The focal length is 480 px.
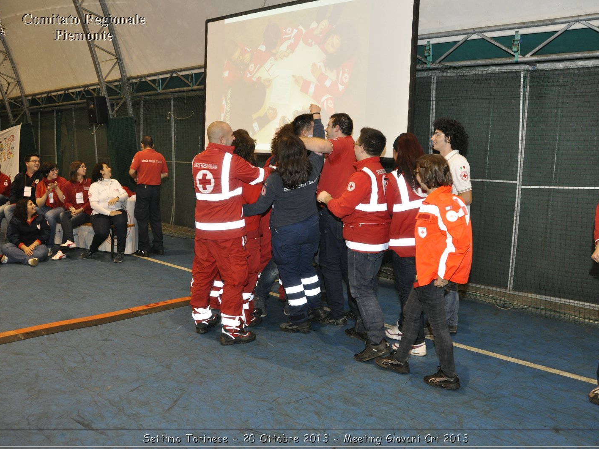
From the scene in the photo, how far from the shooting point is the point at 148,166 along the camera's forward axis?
7.15 m

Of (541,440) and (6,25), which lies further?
(6,25)

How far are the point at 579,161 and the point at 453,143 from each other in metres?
1.93

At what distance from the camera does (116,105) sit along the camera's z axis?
1136cm

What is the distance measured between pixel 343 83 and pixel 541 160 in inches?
95.4

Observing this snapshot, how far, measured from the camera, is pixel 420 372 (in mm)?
3482

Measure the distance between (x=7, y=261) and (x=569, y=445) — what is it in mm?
6721

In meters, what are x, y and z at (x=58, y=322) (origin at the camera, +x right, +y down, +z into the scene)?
(-2.12, 0.87, 4.27)

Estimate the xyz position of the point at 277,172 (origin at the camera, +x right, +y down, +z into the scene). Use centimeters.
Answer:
(-18, -43, 394)

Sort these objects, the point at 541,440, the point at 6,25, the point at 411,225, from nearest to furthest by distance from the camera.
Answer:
1. the point at 541,440
2. the point at 411,225
3. the point at 6,25

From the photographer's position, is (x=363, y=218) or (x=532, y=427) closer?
(x=532, y=427)

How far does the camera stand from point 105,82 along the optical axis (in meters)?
10.8

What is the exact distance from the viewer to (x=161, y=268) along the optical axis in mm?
6460

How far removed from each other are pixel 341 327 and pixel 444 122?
6.71 ft

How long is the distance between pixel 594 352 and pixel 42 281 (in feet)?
18.8

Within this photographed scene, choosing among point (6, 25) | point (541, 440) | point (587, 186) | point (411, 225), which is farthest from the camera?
point (6, 25)

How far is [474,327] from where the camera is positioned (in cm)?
452

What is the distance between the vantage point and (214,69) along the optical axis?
293 inches

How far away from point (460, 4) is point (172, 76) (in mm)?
5877

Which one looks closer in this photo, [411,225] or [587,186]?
[411,225]

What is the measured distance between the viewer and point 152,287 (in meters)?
5.51

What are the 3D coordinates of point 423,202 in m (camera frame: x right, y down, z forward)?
(0.81, -0.14, 3.11)

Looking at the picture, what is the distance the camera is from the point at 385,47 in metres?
5.34
